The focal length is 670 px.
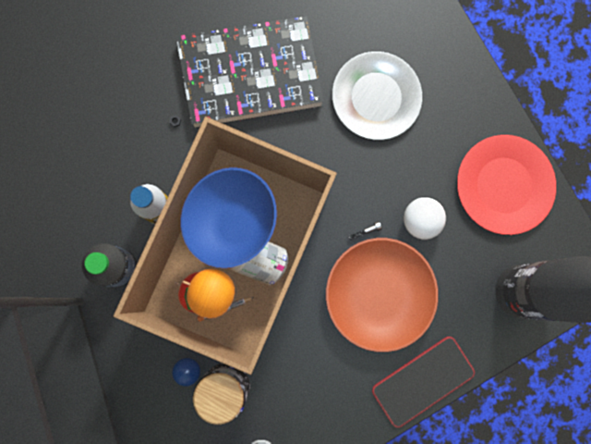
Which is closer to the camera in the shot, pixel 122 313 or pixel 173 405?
pixel 122 313

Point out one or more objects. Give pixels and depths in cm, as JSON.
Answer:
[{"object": "plate", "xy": [377, 95], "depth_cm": 112.4}, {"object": "ball", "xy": [425, 218], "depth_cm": 103.9}, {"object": "book", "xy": [249, 71], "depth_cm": 109.9}, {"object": "jar", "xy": [221, 394], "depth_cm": 92.4}]

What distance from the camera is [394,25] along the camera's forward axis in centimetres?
114.3

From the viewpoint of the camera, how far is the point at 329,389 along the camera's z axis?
1.071m

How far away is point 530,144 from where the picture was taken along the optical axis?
1.108 meters

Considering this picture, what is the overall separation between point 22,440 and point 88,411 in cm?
25.9

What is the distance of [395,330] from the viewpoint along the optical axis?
107.3cm

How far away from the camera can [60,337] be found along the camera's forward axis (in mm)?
1055

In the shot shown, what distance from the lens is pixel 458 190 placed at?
3.597ft

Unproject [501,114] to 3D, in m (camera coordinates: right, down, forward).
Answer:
(0.353, -0.184, 1.129)

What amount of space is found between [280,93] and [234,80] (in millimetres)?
78

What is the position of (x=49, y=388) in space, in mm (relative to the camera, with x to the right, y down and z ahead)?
(-377, 256, 1046)

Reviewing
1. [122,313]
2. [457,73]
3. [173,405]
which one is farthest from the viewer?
[457,73]

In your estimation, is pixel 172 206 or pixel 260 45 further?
pixel 260 45

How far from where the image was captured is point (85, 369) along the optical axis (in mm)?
1050

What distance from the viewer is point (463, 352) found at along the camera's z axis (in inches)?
42.33

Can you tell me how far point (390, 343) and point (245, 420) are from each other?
0.259m

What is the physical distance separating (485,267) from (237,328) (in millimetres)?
419
